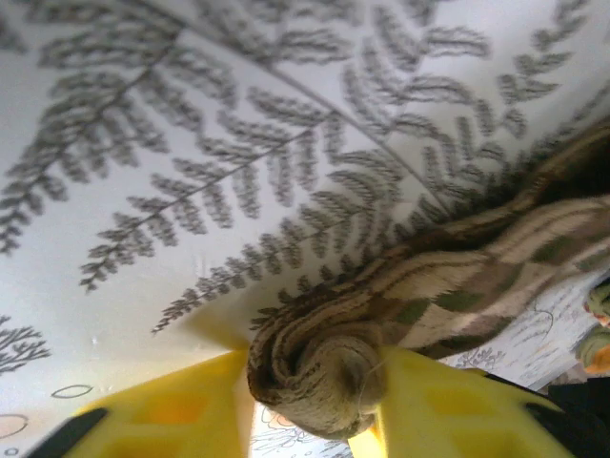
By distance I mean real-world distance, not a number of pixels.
Input: Give me the direct distance from the spot at column 227, row 423 to the spot at column 531, row 31.
Output: About 89 mm
Input: So how far away from us is the spot at column 270, row 245 in this picture?
Output: About 68 mm
Input: Find the distance between the spot at column 191, row 300 and the camera.
Output: About 69 mm
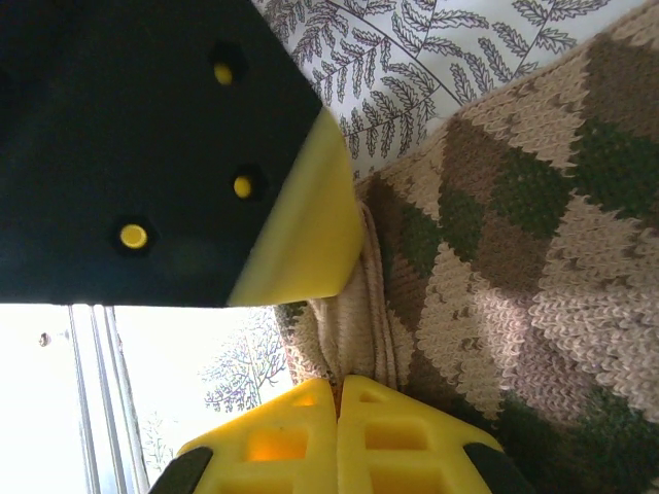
Input: Give me the direct distance from the spot at column 333, row 29 to the spot at column 446, row 202.
Output: About 72 mm
Input: So how far away from us is the spot at column 446, row 202 in this picture?
Output: About 86 mm
Input: Find the distance between the spot at column 210, row 426 and the camera.
Output: About 148 mm
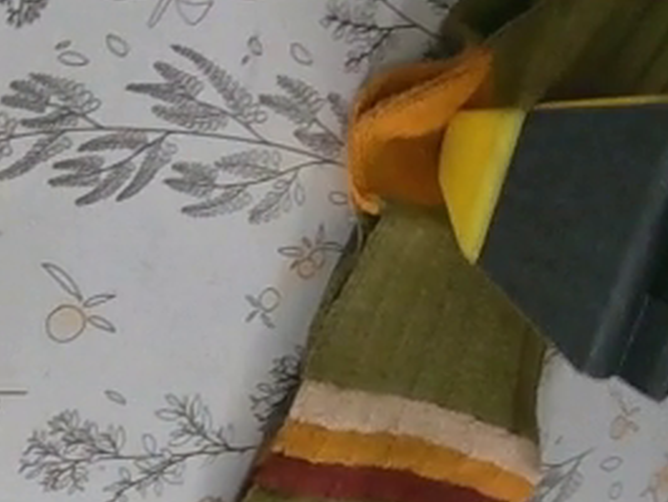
Input: Give me the direct distance from the spot at column 470, row 392 to the spot at column 472, row 142.
Output: About 62 mm
Input: So how far away from us is the spot at column 152, row 23 in this picture?
Output: About 201 mm
Input: Find the distance between the spot at column 34, row 172 and the camera.
Output: About 190 mm
